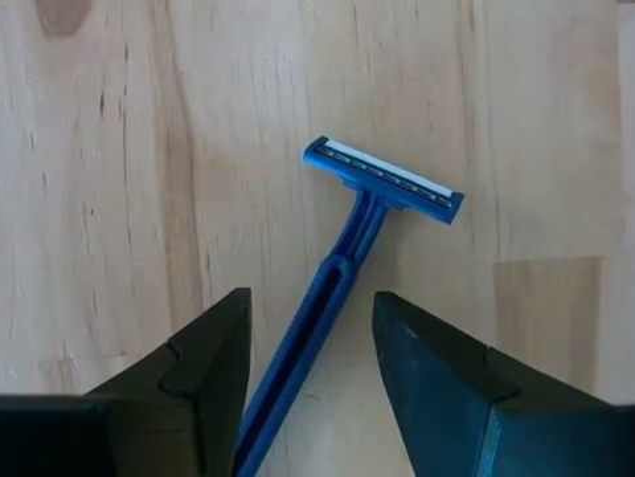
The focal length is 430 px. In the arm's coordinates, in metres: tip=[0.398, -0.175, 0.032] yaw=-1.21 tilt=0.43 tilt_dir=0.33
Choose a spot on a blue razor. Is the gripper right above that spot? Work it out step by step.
Blue razor: at (357, 265)
Going straight down, the gripper lands at: (311, 314)
Error right in the image ≈ 0.013 m
Error up in the image ≈ 0.013 m
Image right, in the arm's axes = (cos(yaw), sin(yaw)) = (cos(-1.21), sin(-1.21)) = (0.353, -0.936)
Image up, in the arm's axes = (-sin(yaw), cos(yaw)) = (0.936, 0.353)
Move = error right × image right + error up × image up = 0.013 × (0.353, -0.936) + 0.013 × (0.936, 0.353) = (0.017, -0.008) m
New position = tip + move = (0.398, -0.175) + (0.017, -0.008) = (0.415, -0.183) m
Distance to move = √(0.017² + (-0.008)²) = 0.019 m
Lined up (within 0.02 m)? 0.019 < 0.02, so yes
